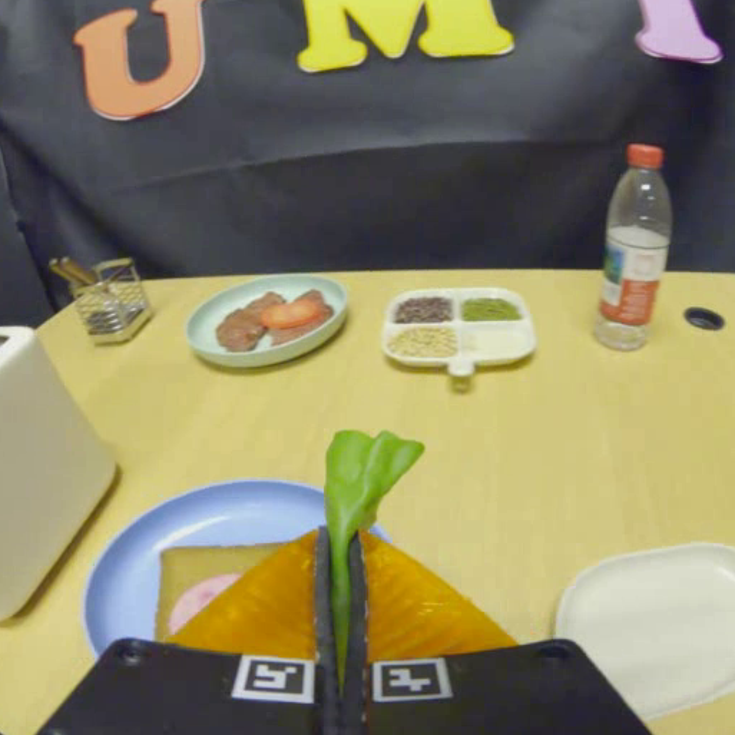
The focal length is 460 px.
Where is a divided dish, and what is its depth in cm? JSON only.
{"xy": [459, 328], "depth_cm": 49.1}
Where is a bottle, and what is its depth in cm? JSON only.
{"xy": [635, 254], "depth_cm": 37.6}
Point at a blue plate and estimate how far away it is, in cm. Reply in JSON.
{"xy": [146, 555], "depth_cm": 24.7}
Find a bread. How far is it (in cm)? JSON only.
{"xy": [204, 583], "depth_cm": 21.6}
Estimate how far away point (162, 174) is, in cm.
77.3
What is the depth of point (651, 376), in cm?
38.4
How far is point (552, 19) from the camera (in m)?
0.517
